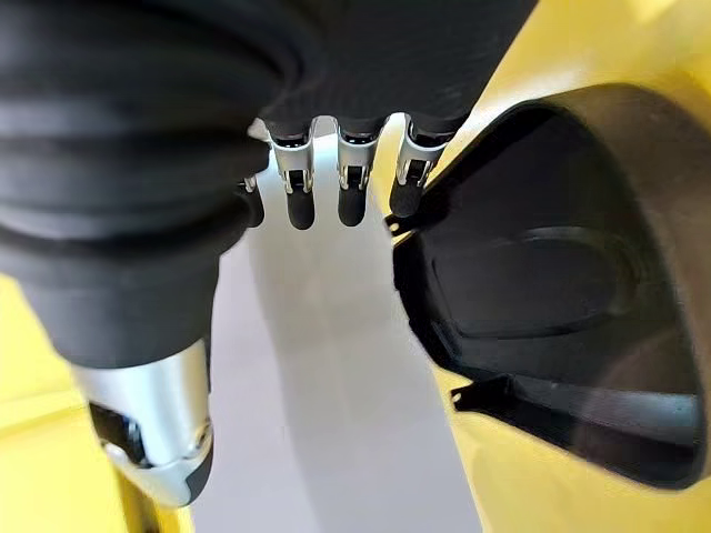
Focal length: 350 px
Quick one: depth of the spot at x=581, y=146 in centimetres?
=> 14.9 cm
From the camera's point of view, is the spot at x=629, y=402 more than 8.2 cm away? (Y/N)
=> Y
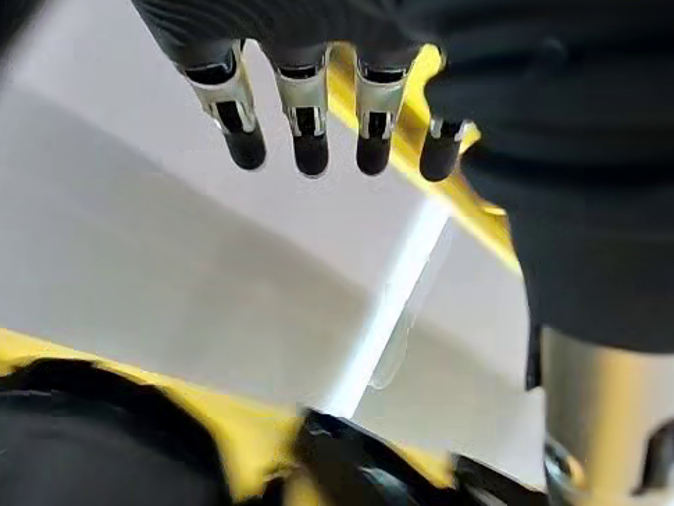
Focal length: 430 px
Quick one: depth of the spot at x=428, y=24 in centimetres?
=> 6.4 cm
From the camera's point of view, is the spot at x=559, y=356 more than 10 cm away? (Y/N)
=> N
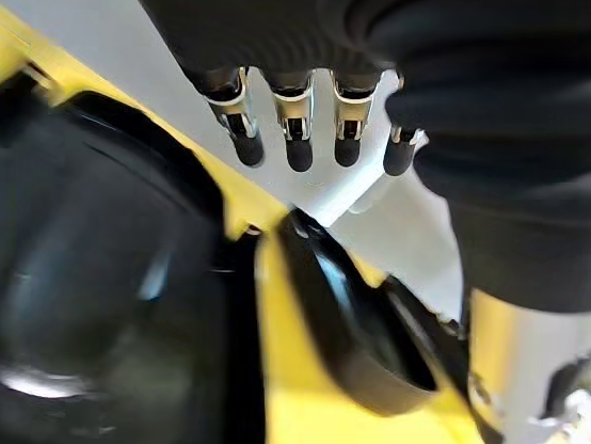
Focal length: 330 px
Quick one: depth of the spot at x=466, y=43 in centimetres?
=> 5.1 cm
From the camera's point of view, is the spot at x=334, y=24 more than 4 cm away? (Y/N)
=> Y
